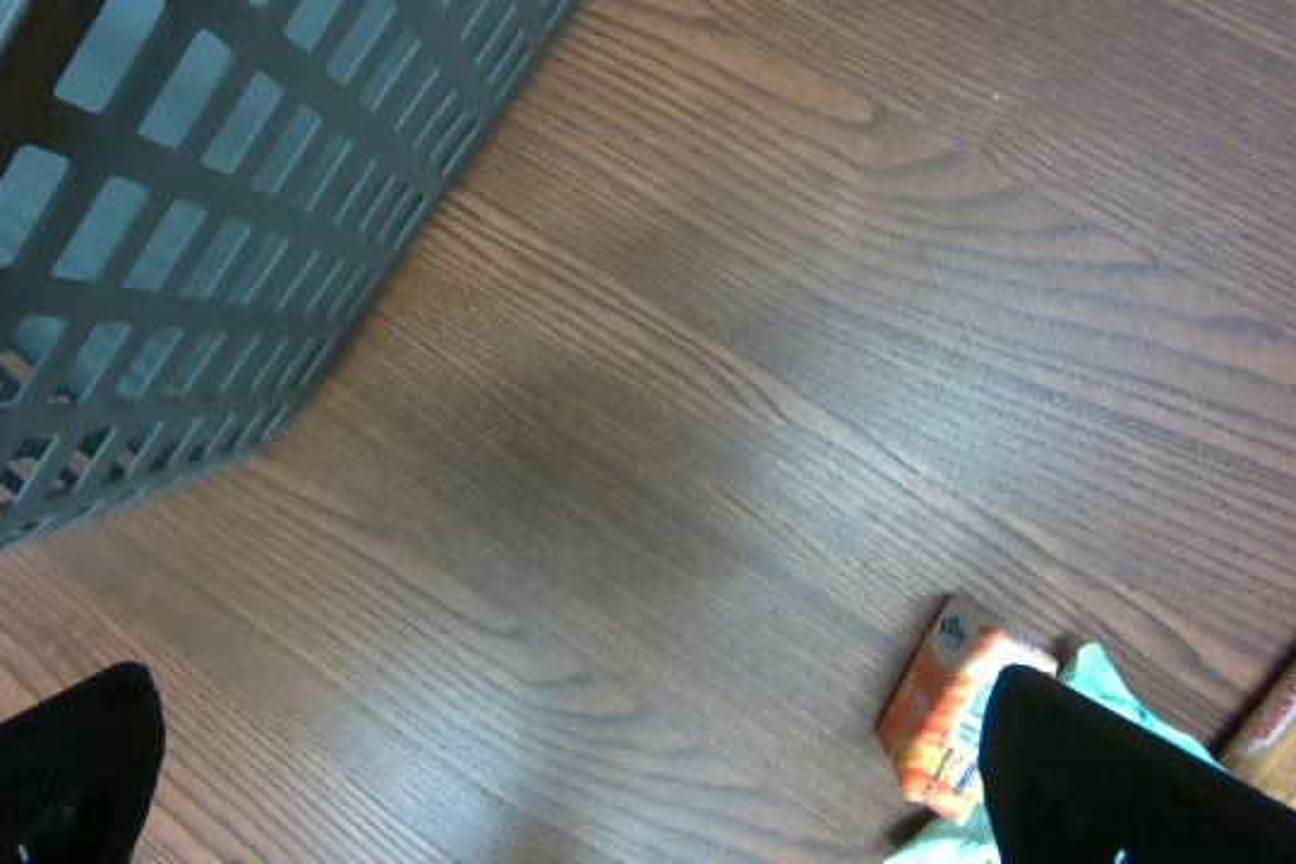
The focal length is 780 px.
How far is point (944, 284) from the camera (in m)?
0.336
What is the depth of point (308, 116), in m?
0.225
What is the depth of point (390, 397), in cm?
38.1
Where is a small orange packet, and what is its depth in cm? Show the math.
Pixel: (932, 721)
Opposite edges: (907, 799), (1003, 632)
Span in pixels = sqrt((1003 - 907)^2 + (799 - 632)^2) = 193 px
Actual span: about 7.4 cm
Distance = focal length * actual span / span in pixels = 780 * 7.4 / 193 = 29.9 cm
